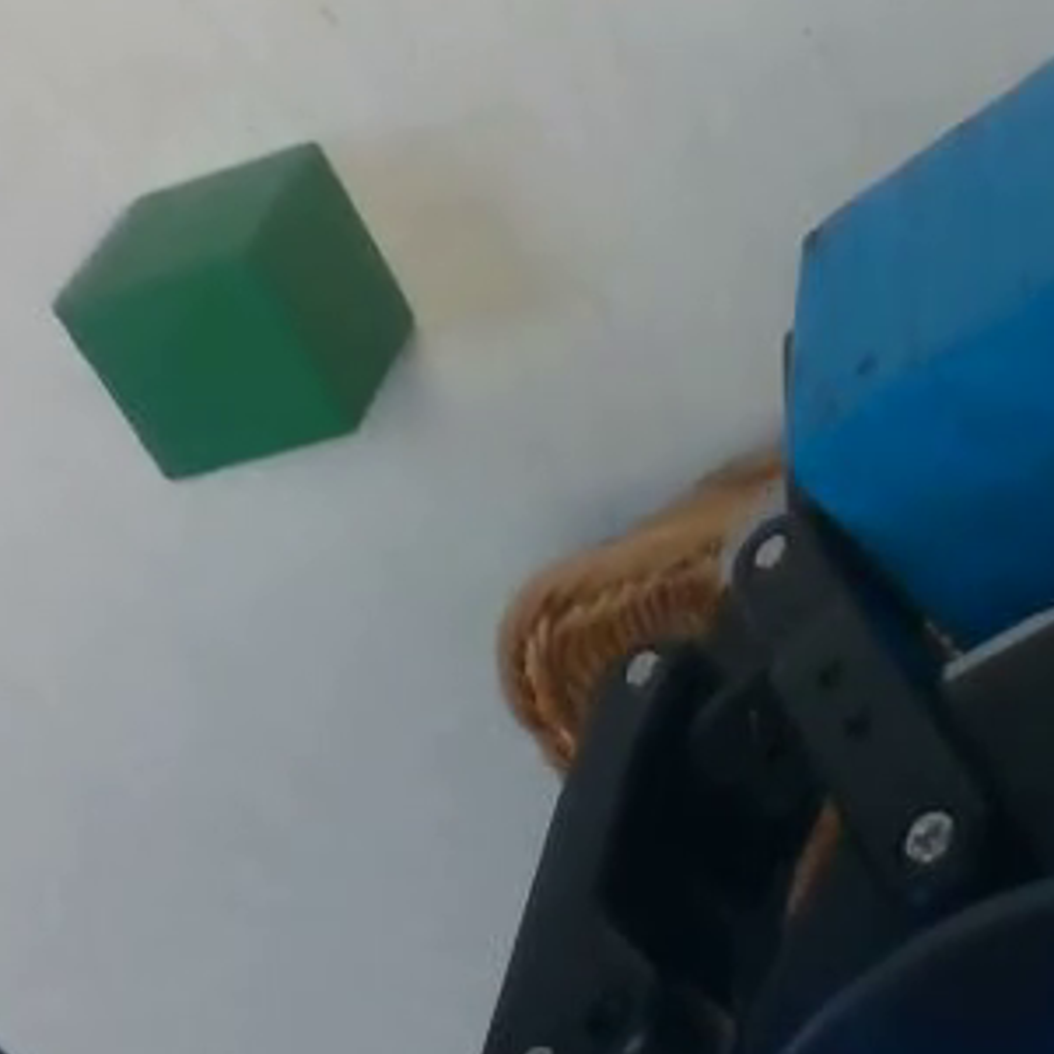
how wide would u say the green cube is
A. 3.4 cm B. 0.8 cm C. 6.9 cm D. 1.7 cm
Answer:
C.
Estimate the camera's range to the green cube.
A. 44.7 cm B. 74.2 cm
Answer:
A.
